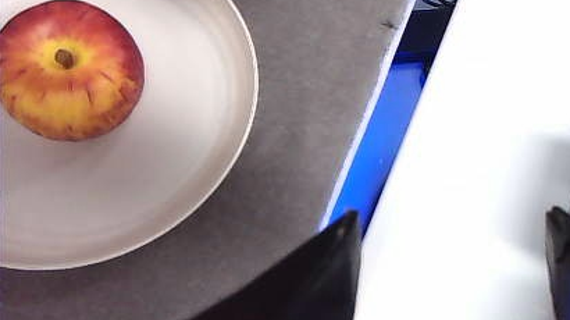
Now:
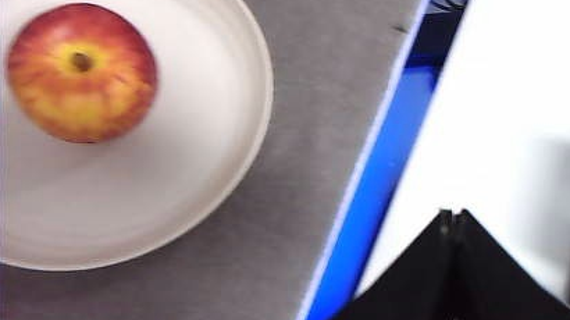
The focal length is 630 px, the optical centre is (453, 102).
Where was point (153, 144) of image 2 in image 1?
[138, 141]
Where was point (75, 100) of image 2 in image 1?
[59, 98]
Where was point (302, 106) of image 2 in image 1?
[289, 103]
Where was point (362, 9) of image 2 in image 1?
[350, 5]
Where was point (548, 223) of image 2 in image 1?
[537, 219]
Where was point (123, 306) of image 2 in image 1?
[108, 304]
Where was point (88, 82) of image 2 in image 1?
[72, 79]
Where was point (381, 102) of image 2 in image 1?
[369, 98]
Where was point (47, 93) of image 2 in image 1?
[31, 91]
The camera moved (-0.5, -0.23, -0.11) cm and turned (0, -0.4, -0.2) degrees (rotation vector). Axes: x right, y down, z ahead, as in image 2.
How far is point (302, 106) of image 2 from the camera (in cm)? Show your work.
In image 1: (289, 103)
Lens distortion: small
With the camera's turn undone = (289, 103) rotated by (0, 0.4, 0.2) degrees = (294, 102)
Shift in x = 294 − 302 = -8 px, too small to triangulate
Estimated depth ≈ 40.1 cm
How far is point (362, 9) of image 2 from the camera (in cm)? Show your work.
In image 1: (350, 5)
Lens distortion: small
With the camera's turn undone = (350, 5) rotated by (0, 0.4, 0.2) degrees = (355, 5)
Shift in x = 355 − 362 = -7 px, too small to triangulate
Estimated depth ≈ 42.9 cm
